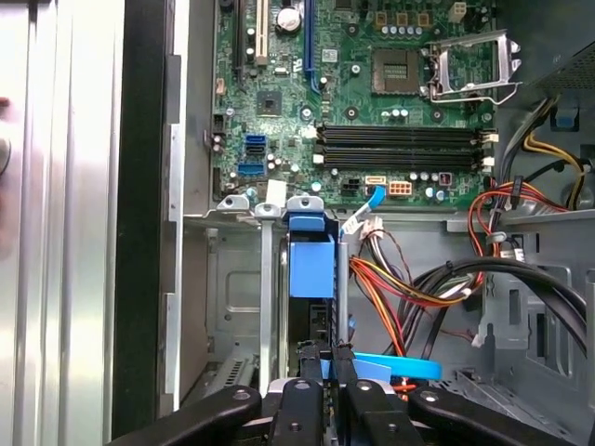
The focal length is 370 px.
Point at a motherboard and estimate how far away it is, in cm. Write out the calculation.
Position in the image: (327, 111)
Edges: (215, 104), (493, 104)
Apparent size = 493 - 215 = 278 px
True size: about 24.2 cm
Depth = focal length * true size / apparent size = 370 * 24.2 / 278 = 32.2 cm
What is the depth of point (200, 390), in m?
0.254
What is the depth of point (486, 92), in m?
0.311
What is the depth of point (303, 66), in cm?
32.1
